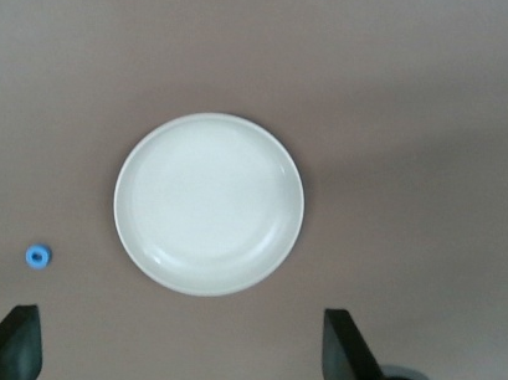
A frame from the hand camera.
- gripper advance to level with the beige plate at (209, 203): 355 millimetres
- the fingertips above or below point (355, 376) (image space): above
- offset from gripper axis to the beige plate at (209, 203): right: 5 millimetres, down: 45 millimetres
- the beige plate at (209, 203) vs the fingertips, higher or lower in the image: higher
